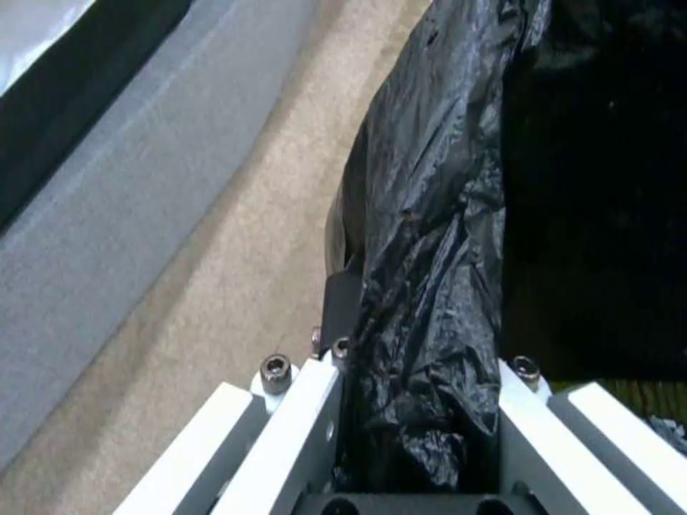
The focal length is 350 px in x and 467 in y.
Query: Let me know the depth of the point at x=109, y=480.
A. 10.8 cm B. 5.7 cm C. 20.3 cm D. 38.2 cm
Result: D
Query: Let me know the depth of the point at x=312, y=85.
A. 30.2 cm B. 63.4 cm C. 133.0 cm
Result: B
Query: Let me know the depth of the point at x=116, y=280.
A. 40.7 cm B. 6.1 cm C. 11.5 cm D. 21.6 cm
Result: A
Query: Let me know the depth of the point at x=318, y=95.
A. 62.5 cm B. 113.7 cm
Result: A
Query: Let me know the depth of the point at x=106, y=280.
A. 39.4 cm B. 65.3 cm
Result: A
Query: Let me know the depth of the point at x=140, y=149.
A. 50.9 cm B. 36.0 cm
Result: B
